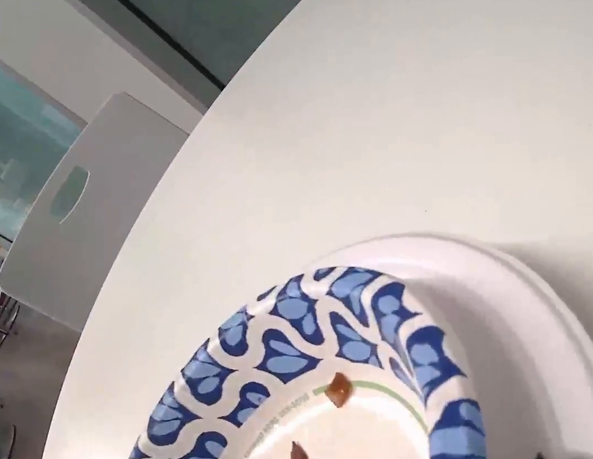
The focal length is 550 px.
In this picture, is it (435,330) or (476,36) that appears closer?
(435,330)

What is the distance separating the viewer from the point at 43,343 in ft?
12.569

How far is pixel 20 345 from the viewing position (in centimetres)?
428.2

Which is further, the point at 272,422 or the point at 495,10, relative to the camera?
the point at 495,10

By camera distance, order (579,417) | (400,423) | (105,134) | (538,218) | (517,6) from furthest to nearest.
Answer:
(105,134) → (517,6) → (538,218) → (400,423) → (579,417)

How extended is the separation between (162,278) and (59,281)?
0.609 meters

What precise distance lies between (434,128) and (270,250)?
0.134 m

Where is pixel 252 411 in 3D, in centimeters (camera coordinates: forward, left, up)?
(23.4, 2.1, -7.8)

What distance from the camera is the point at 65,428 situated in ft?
1.567

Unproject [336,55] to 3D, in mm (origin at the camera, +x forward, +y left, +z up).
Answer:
(494, -33, 153)

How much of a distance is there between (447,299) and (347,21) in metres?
0.400

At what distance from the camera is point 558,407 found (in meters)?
0.126

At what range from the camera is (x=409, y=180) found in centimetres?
29.9

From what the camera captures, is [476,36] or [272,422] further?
[476,36]

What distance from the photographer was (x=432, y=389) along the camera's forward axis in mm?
127

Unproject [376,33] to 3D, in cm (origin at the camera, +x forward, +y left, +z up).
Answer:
(45.8, -6.3, 16.2)

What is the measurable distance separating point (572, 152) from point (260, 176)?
0.912 feet

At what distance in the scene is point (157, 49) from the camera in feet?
4.108

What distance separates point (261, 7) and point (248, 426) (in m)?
1.001

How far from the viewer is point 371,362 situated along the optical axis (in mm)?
194

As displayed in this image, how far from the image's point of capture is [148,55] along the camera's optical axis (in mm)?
1241

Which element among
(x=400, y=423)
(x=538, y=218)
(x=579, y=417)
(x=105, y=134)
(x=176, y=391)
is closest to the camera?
(x=579, y=417)

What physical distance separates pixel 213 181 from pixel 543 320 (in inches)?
16.97
